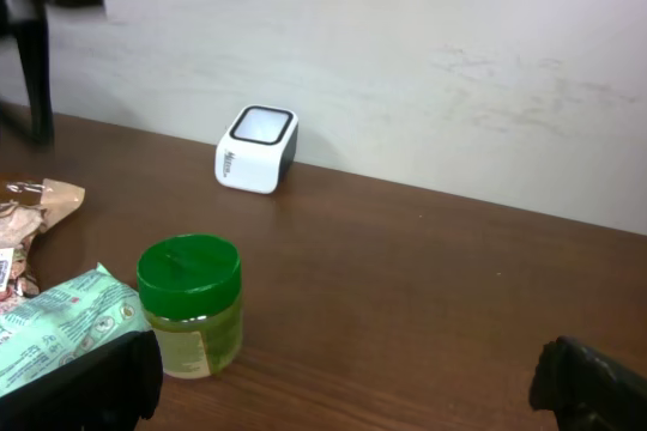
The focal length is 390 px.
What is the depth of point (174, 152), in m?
0.629
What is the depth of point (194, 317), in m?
0.245
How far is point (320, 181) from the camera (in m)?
0.602
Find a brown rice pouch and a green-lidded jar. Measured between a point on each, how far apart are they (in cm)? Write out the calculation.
Brown rice pouch: at (18, 204), depth ≈ 41.4 cm
Green-lidded jar: at (188, 267), depth ≈ 25.5 cm
Difference across the image ≈ 25.2 cm
Depth difference = 41.4 - 25.5 = 15.9 cm
Straight-line distance = sqrt(difference across the image^2 + depth difference^2) = sqrt(25.2^2 + 15.9^2) = 29.8 cm
